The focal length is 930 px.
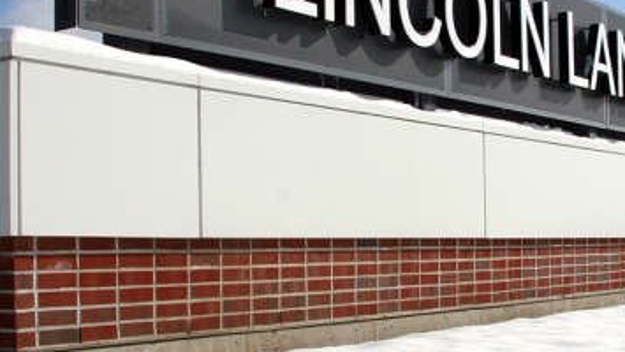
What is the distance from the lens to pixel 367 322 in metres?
6.96

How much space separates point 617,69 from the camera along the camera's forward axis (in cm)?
1161

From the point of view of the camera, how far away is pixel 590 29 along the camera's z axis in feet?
36.2

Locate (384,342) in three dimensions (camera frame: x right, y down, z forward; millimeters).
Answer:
(529, 1202, 6849)

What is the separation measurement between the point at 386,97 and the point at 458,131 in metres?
0.91

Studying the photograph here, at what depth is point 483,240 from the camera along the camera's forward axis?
8.26 meters

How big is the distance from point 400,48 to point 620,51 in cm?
466

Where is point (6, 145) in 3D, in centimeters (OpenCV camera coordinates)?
(-150, -16, 468)

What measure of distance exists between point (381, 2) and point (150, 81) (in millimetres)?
2981

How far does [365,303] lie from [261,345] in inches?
45.7

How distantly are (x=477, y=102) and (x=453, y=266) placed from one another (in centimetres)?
208

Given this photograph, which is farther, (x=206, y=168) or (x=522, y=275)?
(x=522, y=275)

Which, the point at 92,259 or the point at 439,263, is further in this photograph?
the point at 439,263

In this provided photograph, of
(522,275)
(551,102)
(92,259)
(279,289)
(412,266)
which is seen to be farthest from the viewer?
(551,102)

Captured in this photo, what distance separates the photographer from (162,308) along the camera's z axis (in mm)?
5480

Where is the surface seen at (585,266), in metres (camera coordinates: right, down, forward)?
(2.89, 0.96, 9.77)

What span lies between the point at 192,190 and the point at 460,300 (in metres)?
3.24

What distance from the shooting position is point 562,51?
10.4 m

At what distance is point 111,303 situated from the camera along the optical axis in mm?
5188

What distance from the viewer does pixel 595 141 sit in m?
10.0

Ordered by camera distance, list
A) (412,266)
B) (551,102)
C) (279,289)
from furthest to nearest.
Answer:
(551,102), (412,266), (279,289)

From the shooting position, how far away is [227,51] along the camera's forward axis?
662cm

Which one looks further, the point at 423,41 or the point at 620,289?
the point at 620,289
